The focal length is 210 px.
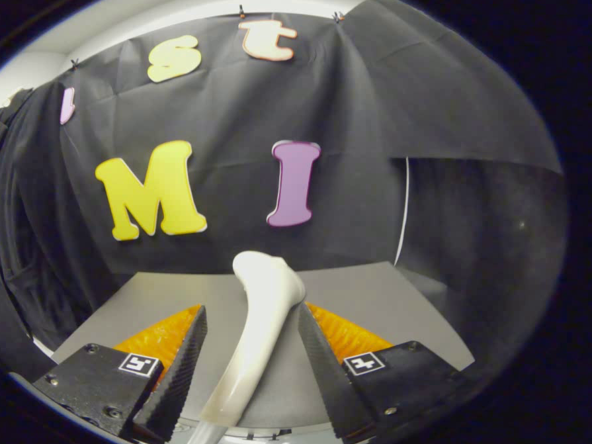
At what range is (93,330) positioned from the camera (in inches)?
6.41

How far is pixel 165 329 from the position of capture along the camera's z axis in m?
0.09

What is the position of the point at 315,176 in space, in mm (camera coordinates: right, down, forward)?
(65, -166, 668)

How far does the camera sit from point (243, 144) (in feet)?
1.89

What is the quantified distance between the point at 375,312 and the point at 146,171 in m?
0.71

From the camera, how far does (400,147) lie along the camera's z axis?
1.739 feet

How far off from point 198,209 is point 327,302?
50.4cm

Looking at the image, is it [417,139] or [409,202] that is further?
[409,202]

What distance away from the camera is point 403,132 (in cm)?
48.5

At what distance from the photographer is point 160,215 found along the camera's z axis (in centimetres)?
57.9

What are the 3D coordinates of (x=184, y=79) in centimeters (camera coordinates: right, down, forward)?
(-31.9, -52.9, 45.5)

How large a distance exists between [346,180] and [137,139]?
697 millimetres

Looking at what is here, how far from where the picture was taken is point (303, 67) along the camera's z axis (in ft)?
1.74

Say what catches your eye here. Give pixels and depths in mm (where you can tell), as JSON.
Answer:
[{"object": "grey table", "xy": [388, 294], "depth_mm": 299}, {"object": "white steamer", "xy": [259, 327]}, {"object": "orange cloth", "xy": [157, 337], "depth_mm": 79}]

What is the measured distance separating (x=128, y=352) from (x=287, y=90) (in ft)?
2.43

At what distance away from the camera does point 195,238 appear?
0.64 meters

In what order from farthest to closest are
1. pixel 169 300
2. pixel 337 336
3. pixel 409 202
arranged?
pixel 409 202 → pixel 169 300 → pixel 337 336

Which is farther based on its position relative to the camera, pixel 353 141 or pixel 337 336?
pixel 353 141
